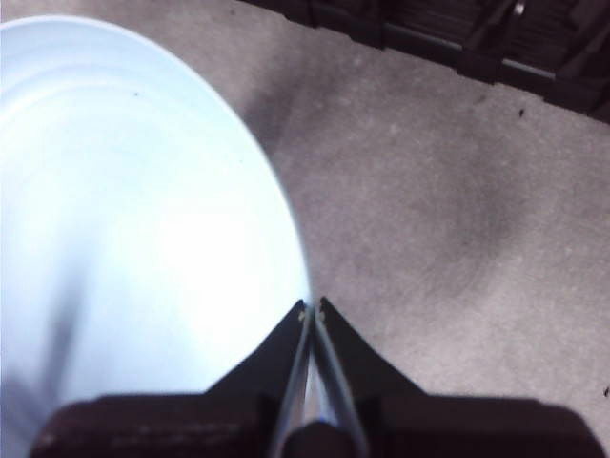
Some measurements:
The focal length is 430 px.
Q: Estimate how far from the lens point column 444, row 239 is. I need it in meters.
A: ~0.274m.
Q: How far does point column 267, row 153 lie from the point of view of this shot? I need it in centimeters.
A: ~31.4cm.
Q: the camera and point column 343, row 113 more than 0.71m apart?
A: No.
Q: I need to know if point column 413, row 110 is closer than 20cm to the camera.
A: No.
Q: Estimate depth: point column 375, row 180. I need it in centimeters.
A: ~28.9cm.
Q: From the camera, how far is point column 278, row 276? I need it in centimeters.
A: ~15.9cm.
